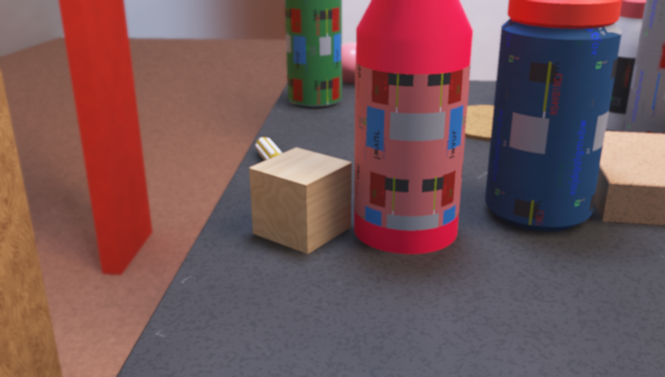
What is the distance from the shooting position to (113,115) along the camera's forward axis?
1.806 metres

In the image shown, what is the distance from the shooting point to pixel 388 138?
0.355 m

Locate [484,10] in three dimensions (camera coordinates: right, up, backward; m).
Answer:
(0.228, 0.267, -1.009)

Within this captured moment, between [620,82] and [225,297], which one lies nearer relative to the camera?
[225,297]

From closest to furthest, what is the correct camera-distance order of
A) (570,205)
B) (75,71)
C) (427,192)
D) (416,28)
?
1. (416,28)
2. (427,192)
3. (570,205)
4. (75,71)

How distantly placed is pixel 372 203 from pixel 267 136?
0.700ft

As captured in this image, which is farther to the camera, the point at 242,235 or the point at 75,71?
the point at 75,71

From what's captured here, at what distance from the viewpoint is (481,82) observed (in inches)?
28.69

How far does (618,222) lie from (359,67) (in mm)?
192

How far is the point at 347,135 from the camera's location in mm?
569

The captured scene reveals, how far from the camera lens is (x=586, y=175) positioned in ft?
1.273

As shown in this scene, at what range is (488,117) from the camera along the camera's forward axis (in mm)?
601

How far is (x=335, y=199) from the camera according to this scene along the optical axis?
0.389 meters

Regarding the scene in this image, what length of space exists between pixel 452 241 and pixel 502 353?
0.339 ft

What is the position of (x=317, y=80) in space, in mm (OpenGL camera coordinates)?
(-14, 101, -625)

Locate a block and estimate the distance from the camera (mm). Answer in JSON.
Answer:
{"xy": [301, 199], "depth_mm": 368}

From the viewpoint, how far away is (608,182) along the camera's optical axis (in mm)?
407

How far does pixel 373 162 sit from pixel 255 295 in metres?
0.096
